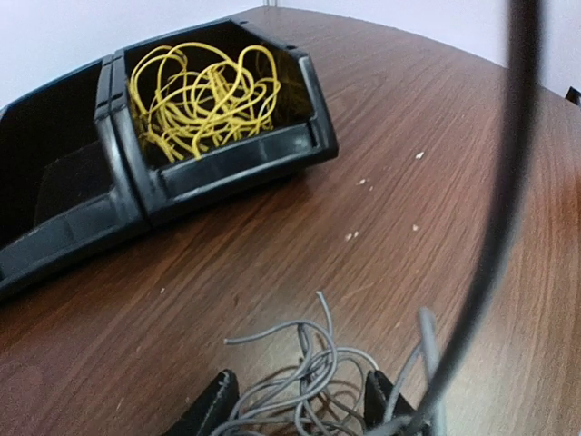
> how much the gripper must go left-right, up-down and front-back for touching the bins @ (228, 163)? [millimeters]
left by 40 mm, up by 51 mm, forward by 99 mm
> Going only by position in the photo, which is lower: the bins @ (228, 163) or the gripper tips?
the gripper tips
